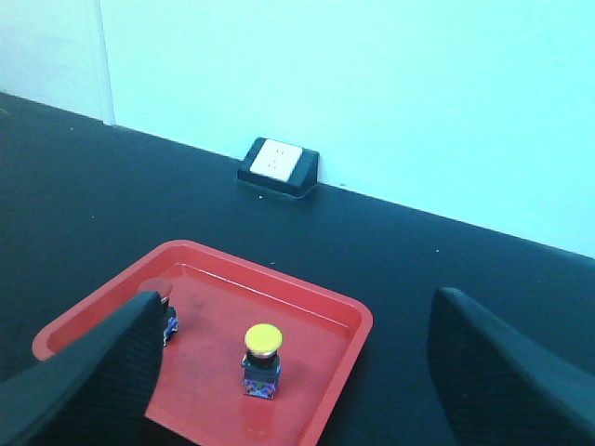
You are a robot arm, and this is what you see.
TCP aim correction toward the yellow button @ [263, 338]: left by 3.1 centimeters and down by 22.4 centimeters
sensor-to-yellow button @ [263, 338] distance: 47.4 centimeters
